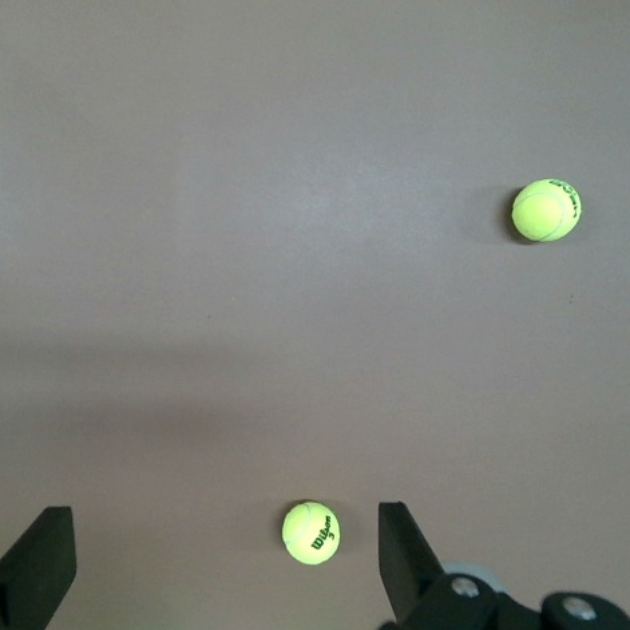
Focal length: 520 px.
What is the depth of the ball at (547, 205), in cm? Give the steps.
True size: about 6.5 cm
Opposite edges: (547, 179), (547, 241)
Apparent size = 241 - 179 = 62 px
Distance = focal length * true size / apparent size = 520 * 6.5 / 62 = 54.5 cm
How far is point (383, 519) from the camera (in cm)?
16.1
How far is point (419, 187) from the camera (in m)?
0.599
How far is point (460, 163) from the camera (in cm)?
59.5
